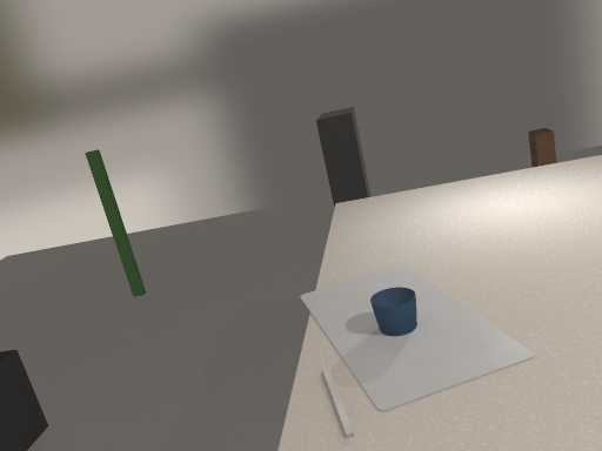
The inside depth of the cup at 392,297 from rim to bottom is 5.4 centimetres.
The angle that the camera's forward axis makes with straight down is 74 degrees.
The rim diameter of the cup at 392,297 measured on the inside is 7.7 centimetres.
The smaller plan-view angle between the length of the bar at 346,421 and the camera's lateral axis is 81 degrees.
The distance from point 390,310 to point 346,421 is 23.1 centimetres.
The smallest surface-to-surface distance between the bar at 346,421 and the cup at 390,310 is 12.9 centimetres.
